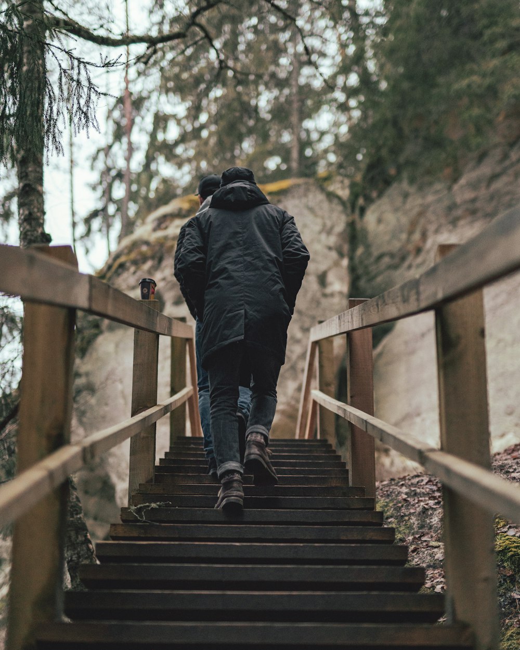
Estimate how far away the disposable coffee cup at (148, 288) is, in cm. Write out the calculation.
Opposite edges: (148, 278), (148, 300)
Actual size ≈ 16.8 cm
Size in pixels = 300 - 278 = 22 px
Focal length ≈ 580 px
Depth = focal length * actual size / size in pixels = 580 * 16.8 / 22 = 442.9 cm
